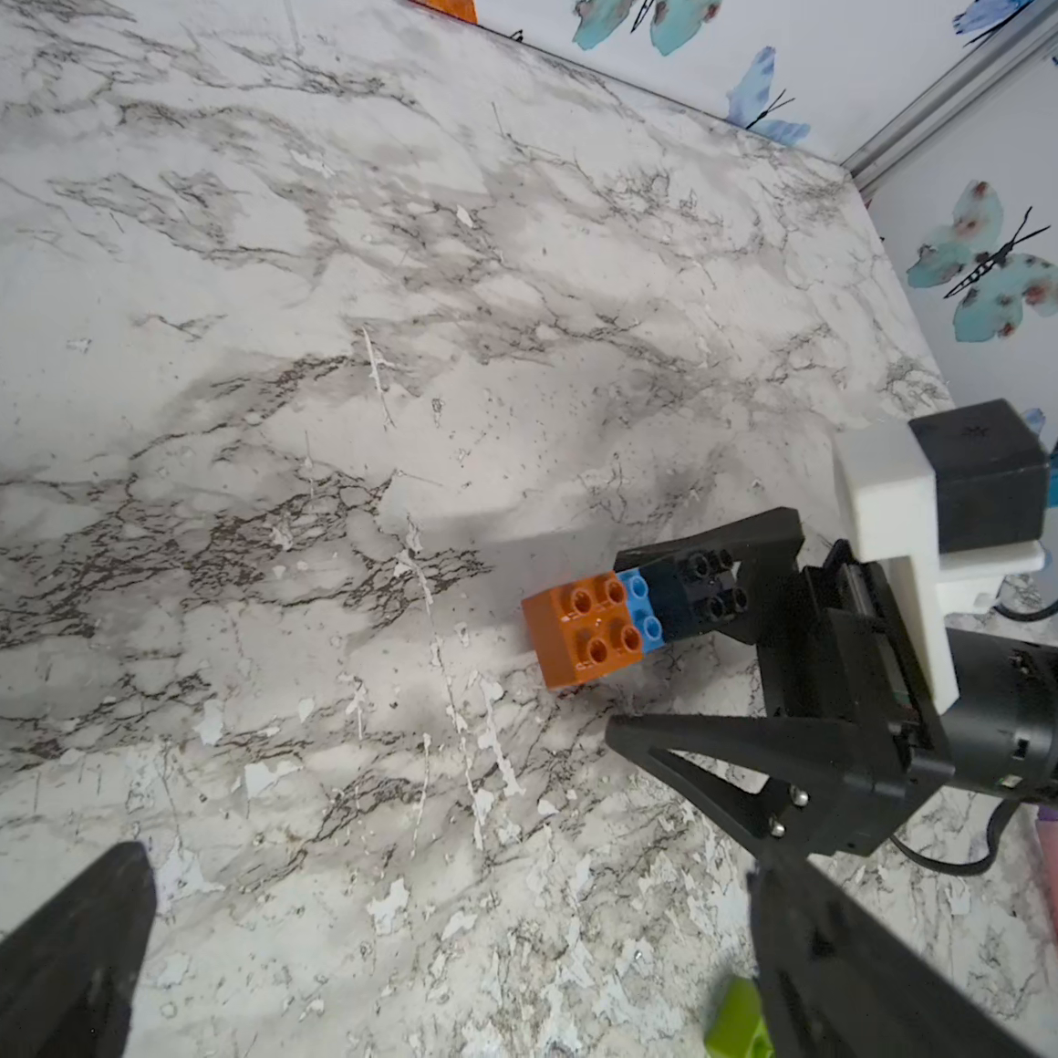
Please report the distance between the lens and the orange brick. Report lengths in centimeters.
22.4 cm
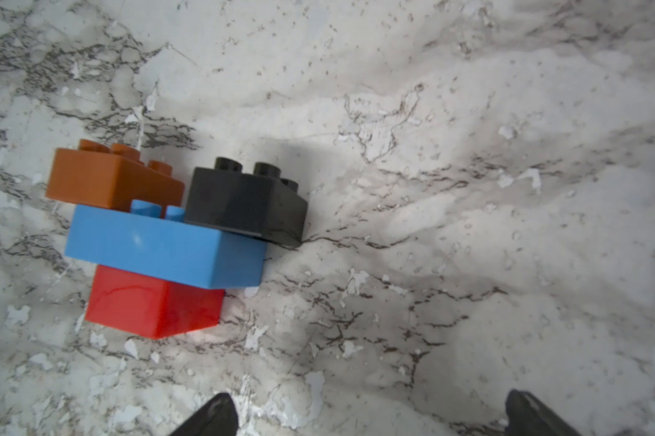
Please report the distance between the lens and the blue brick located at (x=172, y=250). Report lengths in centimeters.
9.7 cm
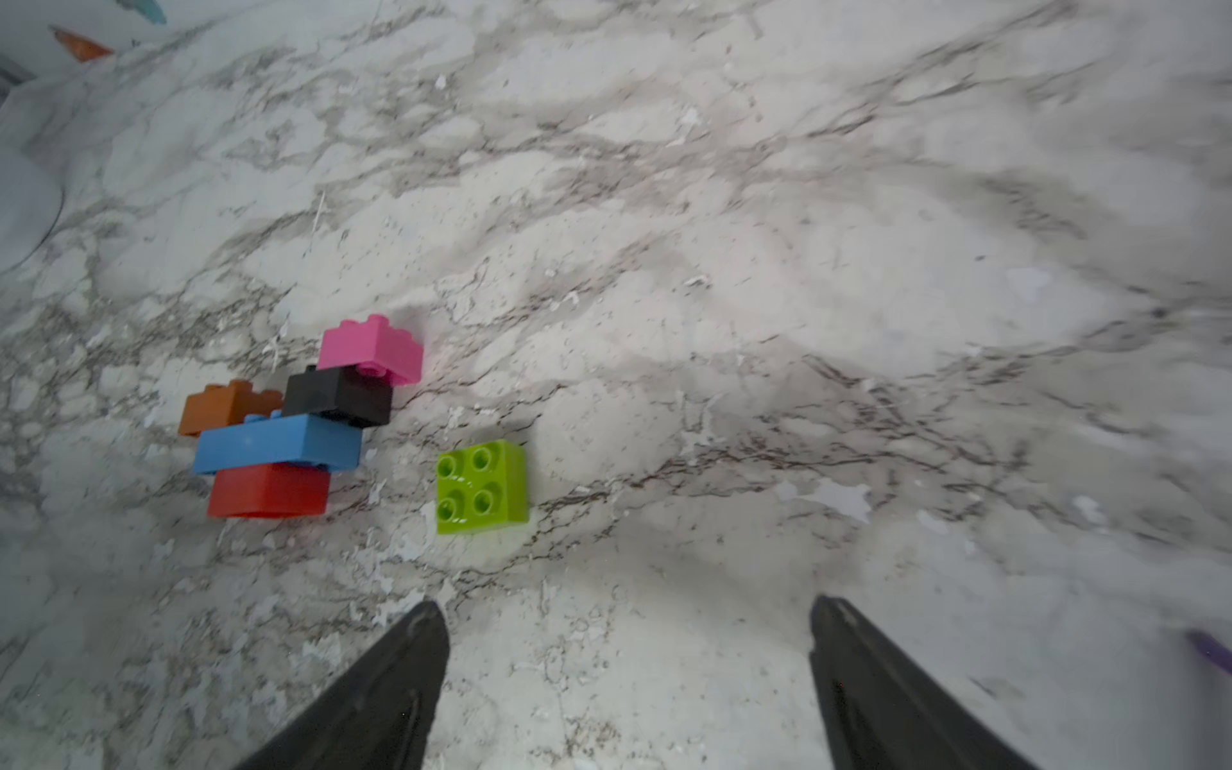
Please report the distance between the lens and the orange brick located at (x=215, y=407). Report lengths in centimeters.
20.8 cm
